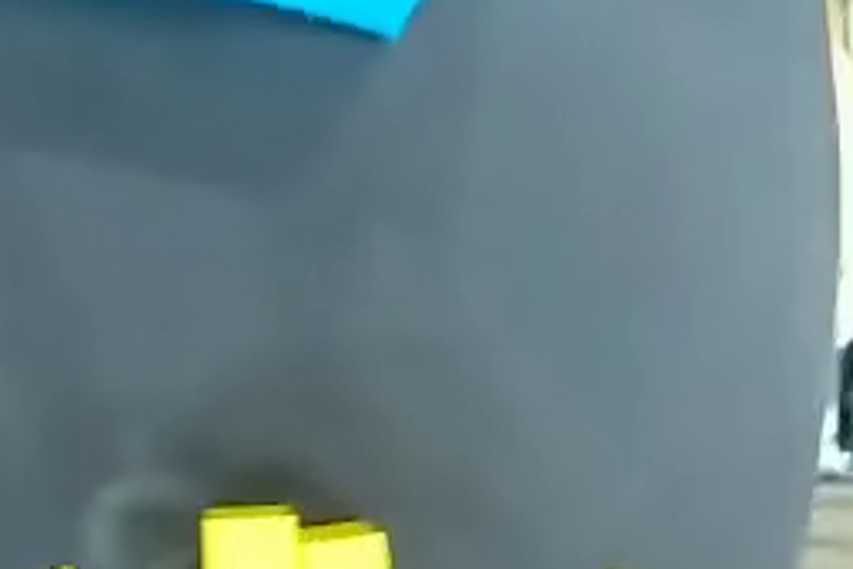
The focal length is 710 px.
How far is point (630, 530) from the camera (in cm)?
28.9
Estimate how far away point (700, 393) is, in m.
0.303
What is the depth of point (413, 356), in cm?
28.1
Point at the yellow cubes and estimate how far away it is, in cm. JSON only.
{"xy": [249, 553], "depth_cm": 23.0}
